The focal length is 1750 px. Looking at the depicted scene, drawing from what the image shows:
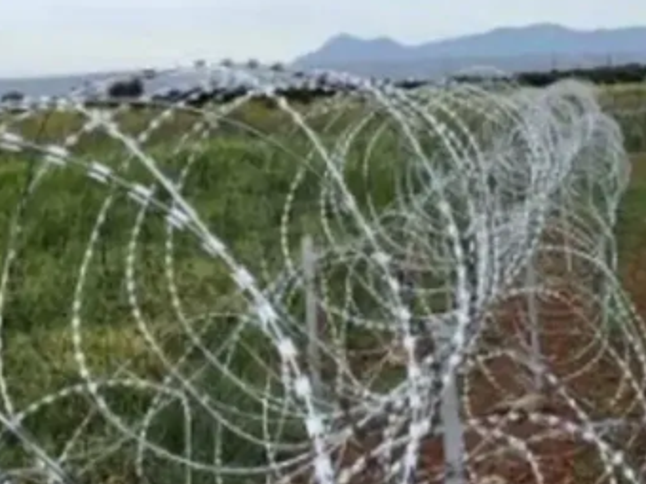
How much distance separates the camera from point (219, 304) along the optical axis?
706cm

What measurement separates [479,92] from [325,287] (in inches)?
67.0

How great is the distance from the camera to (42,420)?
5.95 meters

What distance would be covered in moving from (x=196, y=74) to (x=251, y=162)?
29.2ft

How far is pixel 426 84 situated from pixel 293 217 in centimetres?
534

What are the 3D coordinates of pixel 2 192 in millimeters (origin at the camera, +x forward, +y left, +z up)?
(13471, 2445, 379)

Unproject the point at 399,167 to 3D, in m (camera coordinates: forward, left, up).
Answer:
(8.66, -0.38, 0.37)

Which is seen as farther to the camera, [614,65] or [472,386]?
[614,65]

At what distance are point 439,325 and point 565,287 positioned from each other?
159 inches

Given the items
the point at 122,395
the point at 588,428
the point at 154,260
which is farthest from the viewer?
the point at 154,260

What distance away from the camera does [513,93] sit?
9644 mm

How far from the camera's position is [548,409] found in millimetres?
6064

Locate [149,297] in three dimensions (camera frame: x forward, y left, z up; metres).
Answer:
(8.92, 0.88, -0.28)

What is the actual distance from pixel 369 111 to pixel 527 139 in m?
1.18

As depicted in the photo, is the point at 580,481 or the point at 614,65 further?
the point at 614,65

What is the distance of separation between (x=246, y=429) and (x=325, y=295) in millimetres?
688

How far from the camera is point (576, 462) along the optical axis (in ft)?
19.8

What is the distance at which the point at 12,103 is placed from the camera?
3.27 m

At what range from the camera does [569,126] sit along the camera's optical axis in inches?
456

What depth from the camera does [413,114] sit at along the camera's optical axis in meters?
5.40

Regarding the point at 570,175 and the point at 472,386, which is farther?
the point at 570,175

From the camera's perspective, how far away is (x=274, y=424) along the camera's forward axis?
19.9 ft

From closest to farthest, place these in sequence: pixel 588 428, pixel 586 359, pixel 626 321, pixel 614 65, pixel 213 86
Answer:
pixel 588 428 < pixel 213 86 < pixel 626 321 < pixel 586 359 < pixel 614 65
